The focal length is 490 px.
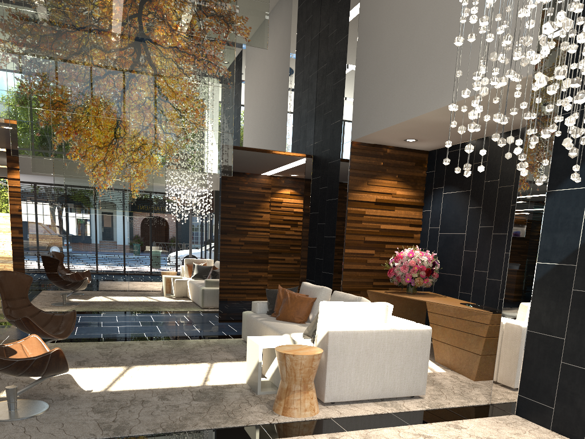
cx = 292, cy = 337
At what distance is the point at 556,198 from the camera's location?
3.80 meters

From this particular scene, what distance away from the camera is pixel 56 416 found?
3.67m

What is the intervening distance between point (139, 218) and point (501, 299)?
5240mm

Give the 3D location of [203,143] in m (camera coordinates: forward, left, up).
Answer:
(6.66, 1.20, 2.62)

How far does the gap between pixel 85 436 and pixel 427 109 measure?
4647 millimetres

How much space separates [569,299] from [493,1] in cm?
233

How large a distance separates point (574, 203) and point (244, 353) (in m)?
3.76

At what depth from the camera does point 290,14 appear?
7.61 m

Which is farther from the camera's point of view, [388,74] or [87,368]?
[388,74]

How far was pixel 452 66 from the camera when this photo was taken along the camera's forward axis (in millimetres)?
4888

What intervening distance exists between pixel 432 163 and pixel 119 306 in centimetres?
518

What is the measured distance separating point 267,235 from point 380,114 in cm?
529

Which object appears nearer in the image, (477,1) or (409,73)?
(477,1)

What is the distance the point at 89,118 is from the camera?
612cm

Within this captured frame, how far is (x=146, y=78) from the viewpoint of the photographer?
6.26m

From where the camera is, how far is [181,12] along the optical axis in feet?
20.5

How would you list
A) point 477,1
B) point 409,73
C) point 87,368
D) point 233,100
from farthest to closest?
point 233,100, point 409,73, point 87,368, point 477,1

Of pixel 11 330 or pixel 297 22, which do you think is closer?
pixel 11 330

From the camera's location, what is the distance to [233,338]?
6.96m

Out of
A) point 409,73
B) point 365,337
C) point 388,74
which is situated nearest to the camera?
point 365,337

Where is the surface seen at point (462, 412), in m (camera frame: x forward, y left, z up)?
(4.24, -1.46, -0.65)

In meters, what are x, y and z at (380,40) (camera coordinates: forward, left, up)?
(6.14, -1.09, 3.70)

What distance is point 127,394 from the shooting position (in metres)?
4.27
